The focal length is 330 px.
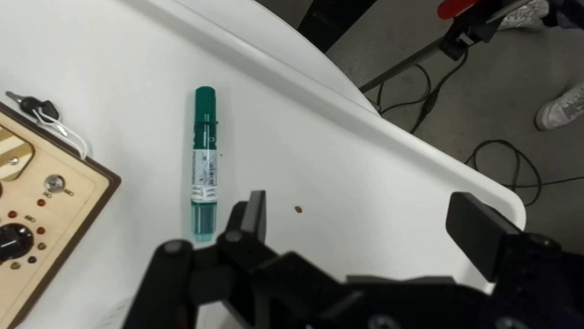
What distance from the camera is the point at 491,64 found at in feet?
4.161

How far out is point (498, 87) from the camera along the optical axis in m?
1.274

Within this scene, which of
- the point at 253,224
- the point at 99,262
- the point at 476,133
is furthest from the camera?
the point at 476,133

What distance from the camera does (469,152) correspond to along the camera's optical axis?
1.252 metres

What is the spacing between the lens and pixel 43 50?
296 millimetres

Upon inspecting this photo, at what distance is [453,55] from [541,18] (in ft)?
4.095

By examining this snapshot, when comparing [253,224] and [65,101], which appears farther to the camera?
[65,101]

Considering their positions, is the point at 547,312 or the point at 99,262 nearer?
the point at 547,312

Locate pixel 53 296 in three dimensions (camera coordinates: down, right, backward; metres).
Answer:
(0.113, -0.206, -0.290)

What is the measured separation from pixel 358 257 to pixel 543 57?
142.8 centimetres

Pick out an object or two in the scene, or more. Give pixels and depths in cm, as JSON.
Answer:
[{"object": "white tray", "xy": [283, 160], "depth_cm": 32.2}, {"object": "wooden button box", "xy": [49, 214], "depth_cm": 26.3}]

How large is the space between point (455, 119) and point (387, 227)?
1.058m

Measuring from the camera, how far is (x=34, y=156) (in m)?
0.263

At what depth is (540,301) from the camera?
0.082 m

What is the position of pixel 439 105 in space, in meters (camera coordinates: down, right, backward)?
(-0.220, 0.540, -1.229)

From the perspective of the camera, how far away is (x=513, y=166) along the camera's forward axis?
4.227 feet

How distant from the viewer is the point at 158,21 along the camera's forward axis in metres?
0.310

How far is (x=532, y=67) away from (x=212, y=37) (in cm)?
143.8
